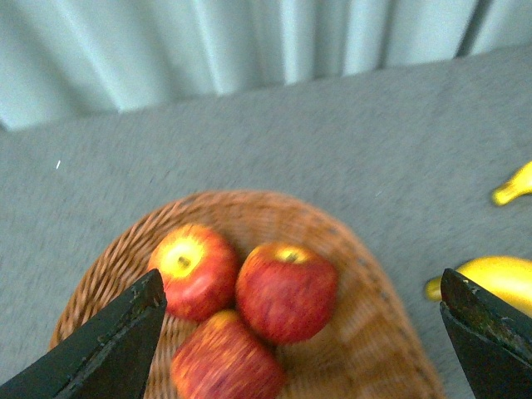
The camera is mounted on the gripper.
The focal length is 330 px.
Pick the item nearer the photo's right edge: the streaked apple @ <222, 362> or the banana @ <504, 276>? The banana
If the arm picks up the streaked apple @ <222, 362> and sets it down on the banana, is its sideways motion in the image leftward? No
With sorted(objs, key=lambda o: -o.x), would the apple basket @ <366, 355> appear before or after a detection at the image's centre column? Before
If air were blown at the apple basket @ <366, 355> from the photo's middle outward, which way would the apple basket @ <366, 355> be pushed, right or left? Right
